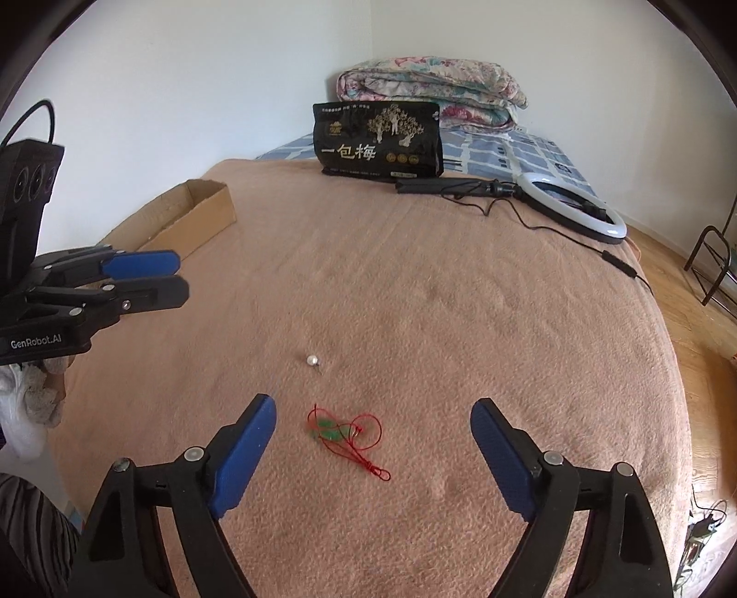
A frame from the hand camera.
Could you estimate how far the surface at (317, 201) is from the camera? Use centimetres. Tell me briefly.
Its depth is about 42.2 cm.
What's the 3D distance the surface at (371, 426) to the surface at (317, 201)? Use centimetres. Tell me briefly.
Close to 36.3 cm.
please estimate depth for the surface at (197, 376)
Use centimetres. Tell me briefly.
Estimated at 21.7 cm.
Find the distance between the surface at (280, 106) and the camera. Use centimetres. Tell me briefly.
About 71.6 cm from the camera.
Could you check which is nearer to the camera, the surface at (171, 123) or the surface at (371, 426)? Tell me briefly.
Closer: the surface at (371, 426)
